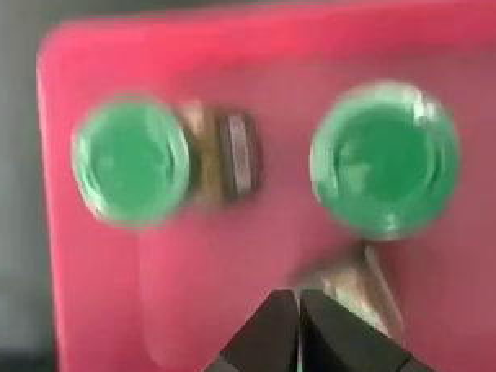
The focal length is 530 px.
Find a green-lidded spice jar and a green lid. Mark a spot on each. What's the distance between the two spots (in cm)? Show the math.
Green-lidded spice jar: at (163, 157), depth: about 18.2 cm
Green lid: at (384, 149), depth: about 16.1 cm
Offset across the image: about 7.1 cm
Depth offset = 18.2 - 16.1 = 2.1 cm
Total distance = sqrt(offset across the image^2 + depth offset^2) = sqrt(7.1^2 + 2.1^2) = 7.4 cm
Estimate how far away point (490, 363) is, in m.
0.269
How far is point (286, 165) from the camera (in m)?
0.283
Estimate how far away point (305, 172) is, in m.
0.281
